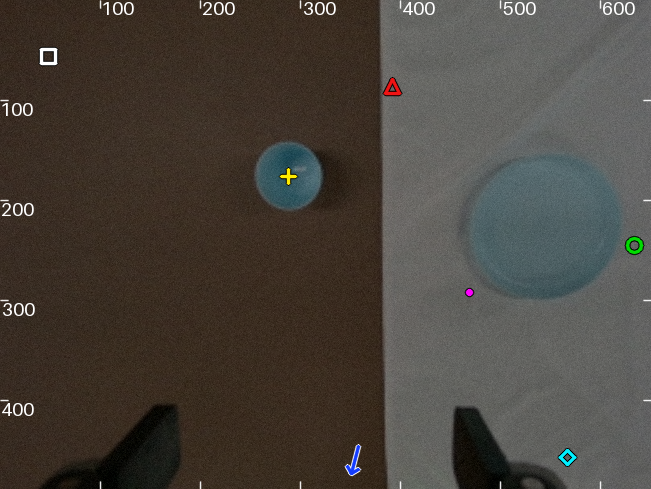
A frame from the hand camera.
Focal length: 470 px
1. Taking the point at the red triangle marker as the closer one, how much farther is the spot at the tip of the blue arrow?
Approximately 3.5 inches.
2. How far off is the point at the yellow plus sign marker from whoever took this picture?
I'd say 24.2 inches.
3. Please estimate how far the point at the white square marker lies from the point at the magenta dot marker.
My estimate is 24.9 inches.
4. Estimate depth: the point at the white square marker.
The point at the white square marker sits about 24.6 inches away.
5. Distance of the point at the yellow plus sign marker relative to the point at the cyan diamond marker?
That's roughly 21.6 inches.
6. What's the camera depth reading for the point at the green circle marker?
I'd estimate 22.8 inches.
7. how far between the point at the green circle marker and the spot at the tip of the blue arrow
Around 19.7 inches.
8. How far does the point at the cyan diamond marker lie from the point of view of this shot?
The camera is 24.9 inches from the point at the cyan diamond marker.
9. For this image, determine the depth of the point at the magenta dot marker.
I'd estimate 24.1 inches.
